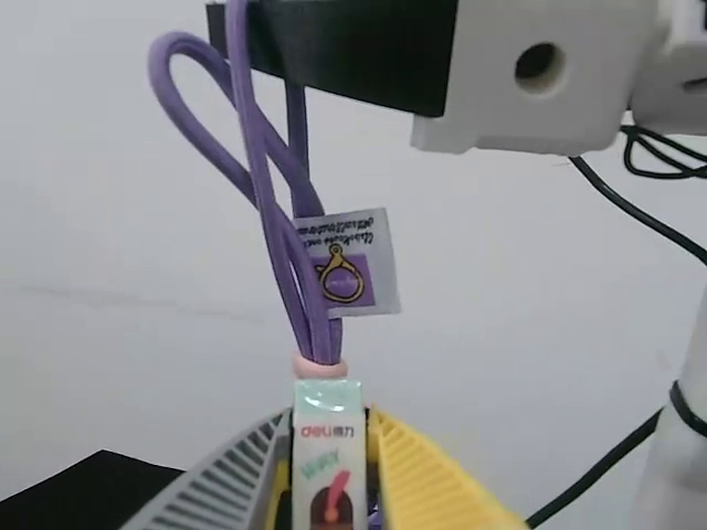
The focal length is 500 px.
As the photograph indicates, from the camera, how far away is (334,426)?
0.139 m

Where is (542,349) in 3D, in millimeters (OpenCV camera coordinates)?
(271, 121, 679)

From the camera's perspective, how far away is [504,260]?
68.5 cm

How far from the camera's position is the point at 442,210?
2.276 ft

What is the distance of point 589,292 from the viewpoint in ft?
2.188

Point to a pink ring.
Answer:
[320, 368]

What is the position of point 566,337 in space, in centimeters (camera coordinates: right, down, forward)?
(29.9, 10.4, 67.3)

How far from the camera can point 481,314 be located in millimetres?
691

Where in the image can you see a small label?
(355, 262)

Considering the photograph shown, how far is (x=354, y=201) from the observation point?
28.47 inches

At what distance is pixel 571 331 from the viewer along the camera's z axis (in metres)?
0.672

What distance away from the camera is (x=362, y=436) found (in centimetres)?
13.9
